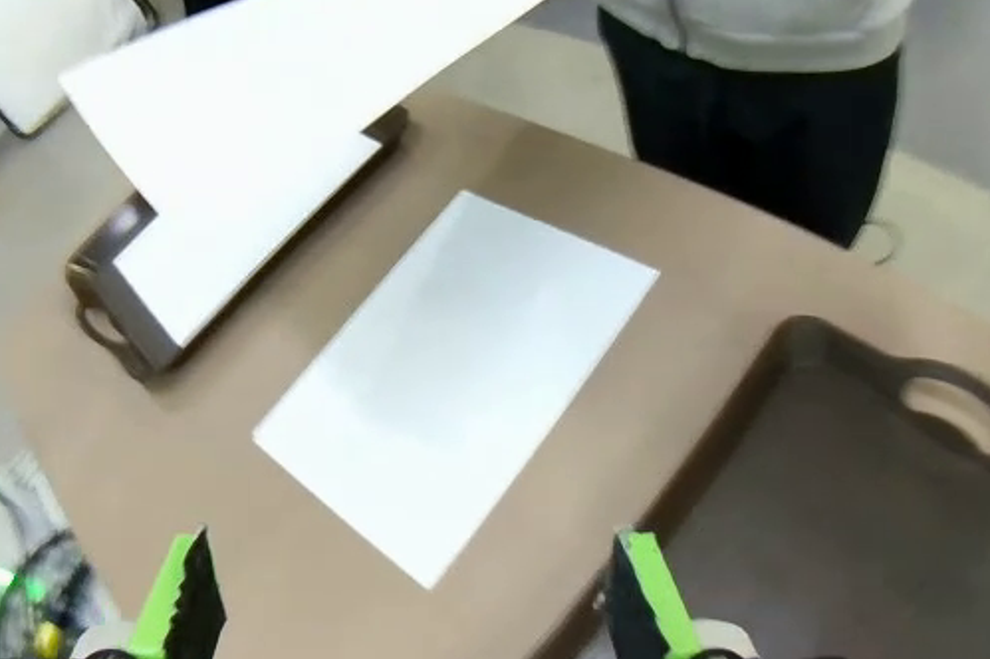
**Distance from the sheet seen at (431,399) to the tray seen at (836,519)? In millimeters, please. Just the number.**
311

**The sheet seen at (431,399) width? In millimeters, please. Just the number.**
295

**What's the camera depth reading for the tray seen at (836,519)? In millimeters, please. Just the number.**
388

